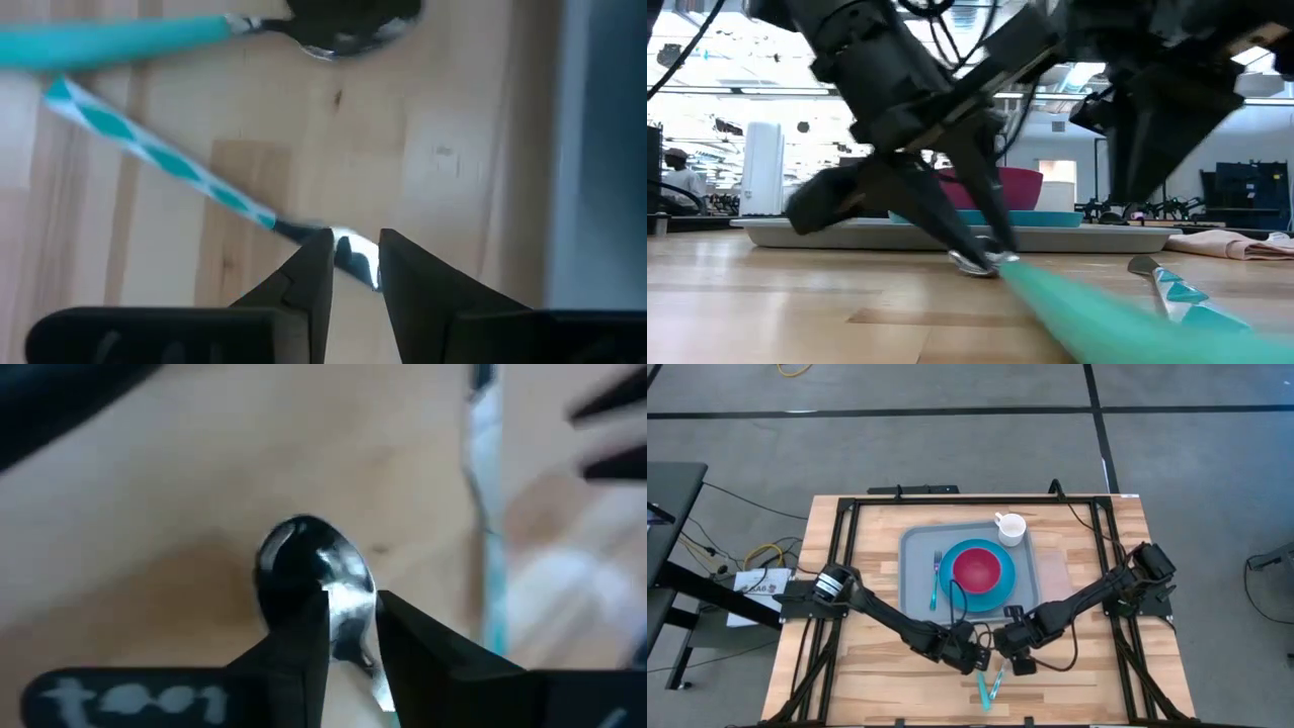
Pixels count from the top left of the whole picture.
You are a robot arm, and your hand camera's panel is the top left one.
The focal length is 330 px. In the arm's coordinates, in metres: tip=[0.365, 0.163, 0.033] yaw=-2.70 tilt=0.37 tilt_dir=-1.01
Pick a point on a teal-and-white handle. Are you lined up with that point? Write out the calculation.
Teal-and-white handle: at (151, 147)
Going straight down, the gripper lands at: (352, 224)
Gap right in the image: about -0.091 m
Gap up in the image: about 0.035 m
Image right, in the arm's axes = (cos(yaw), sin(yaw)) = (cos(-2.70), sin(-2.70)) = (-0.904, -0.427)
Image up, in the arm's axes = (-sin(yaw), cos(yaw)) = (0.427, -0.904)
Move = gap right * image right + gap up * image up = -0.091 * (-0.904, -0.427) + 0.035 * (0.427, -0.904) = (0.097, 0.007) m
New position = tip + move = (0.365, 0.163) + (0.097, 0.007) = (0.462, 0.170) m
Distance to move = sqrt(0.097^2 + 0.007^2) = 0.097 m
Lined up (within 0.02 m)? 0.097 >= 0.02, so no
